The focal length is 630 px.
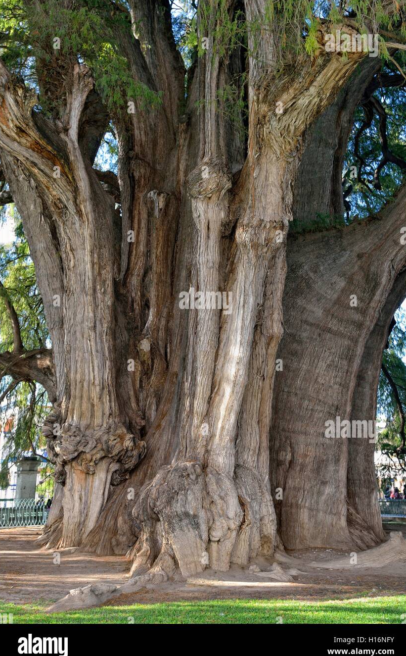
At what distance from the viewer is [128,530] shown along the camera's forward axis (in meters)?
8.56

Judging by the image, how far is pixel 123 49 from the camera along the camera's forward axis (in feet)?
34.0

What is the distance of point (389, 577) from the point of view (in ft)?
23.2

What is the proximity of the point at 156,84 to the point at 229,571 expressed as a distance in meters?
7.97

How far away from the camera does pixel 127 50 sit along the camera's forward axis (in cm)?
1041

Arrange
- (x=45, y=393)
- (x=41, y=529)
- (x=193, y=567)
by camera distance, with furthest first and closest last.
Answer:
(x=45, y=393) → (x=41, y=529) → (x=193, y=567)

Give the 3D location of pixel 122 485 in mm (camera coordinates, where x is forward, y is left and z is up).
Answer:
(9043, 1152, -2262)

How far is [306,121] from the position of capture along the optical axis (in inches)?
295

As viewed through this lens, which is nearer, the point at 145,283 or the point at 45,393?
the point at 145,283

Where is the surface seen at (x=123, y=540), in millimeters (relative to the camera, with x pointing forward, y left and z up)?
(8507, 1077, -2876)

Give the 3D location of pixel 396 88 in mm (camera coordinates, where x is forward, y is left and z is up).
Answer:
(14470, -4477, 5542)

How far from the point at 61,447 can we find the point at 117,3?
774 cm

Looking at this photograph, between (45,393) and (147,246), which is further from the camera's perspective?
(45,393)

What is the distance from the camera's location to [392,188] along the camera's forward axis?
15.0 m

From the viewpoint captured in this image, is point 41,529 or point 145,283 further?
point 41,529

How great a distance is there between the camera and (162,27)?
11276 millimetres

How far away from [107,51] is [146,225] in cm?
266

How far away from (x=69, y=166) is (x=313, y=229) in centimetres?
395

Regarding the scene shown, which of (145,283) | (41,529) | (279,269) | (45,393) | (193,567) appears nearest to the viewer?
(193,567)

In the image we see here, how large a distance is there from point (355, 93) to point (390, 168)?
5153 mm

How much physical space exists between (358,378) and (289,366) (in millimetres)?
1488

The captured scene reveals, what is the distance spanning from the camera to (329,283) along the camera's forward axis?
9667mm

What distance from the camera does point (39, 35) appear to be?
28.7 feet
